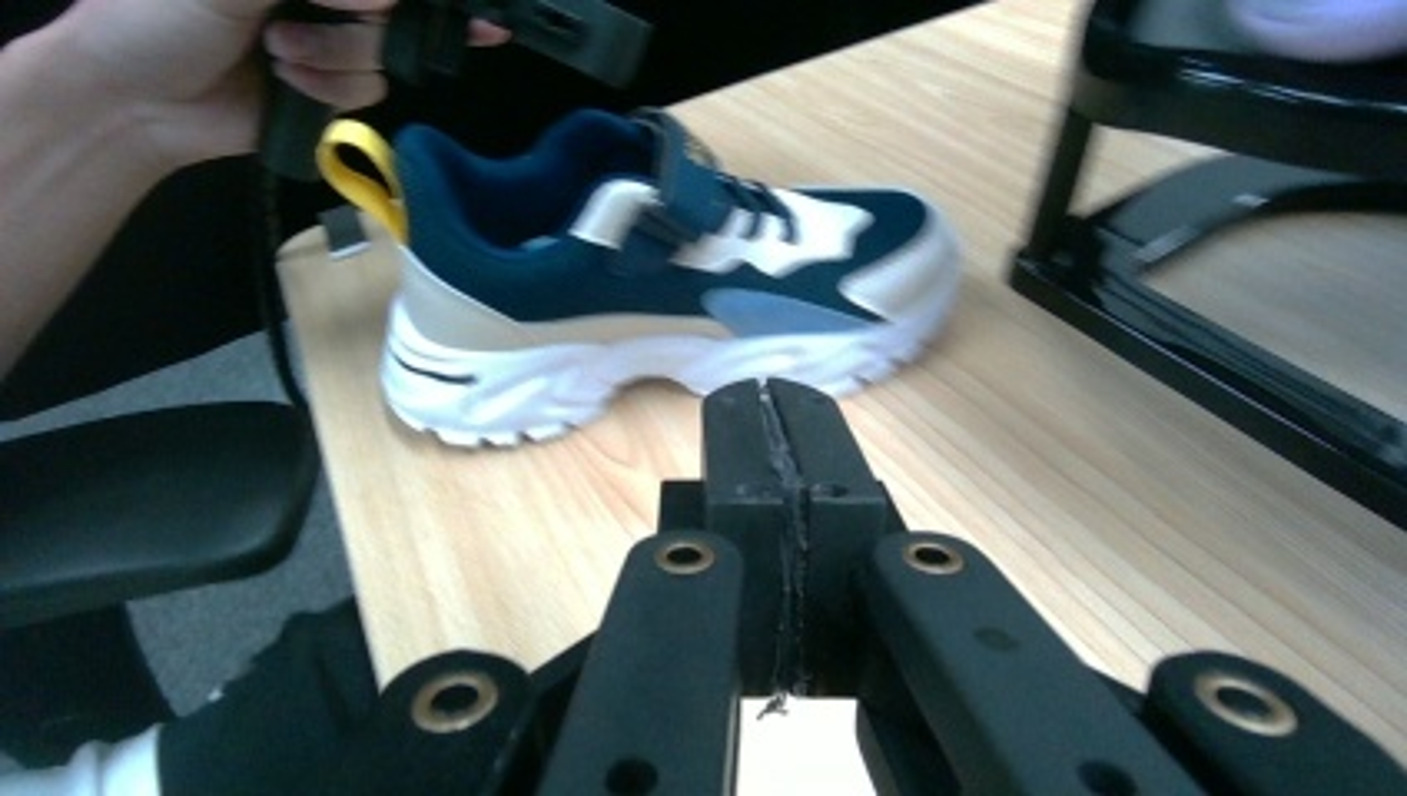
### How long is the strap @ (373, 194)?
a) 3 cm b) 2 cm
a

### How much distance separates the camera from the strap @ (373, 194)?
a) 102 cm b) 39 cm c) 24 cm d) 63 cm
c

